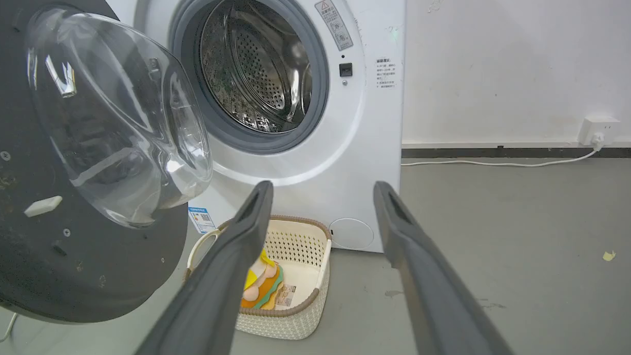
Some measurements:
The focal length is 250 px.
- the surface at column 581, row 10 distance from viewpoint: 67.3 centimeters
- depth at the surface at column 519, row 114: 87.2 centimeters
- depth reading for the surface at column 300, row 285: 63.8 centimeters
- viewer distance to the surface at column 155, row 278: 31.0 centimeters
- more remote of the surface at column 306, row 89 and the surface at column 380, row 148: the surface at column 306, row 89
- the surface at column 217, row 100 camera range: 62.8 centimeters
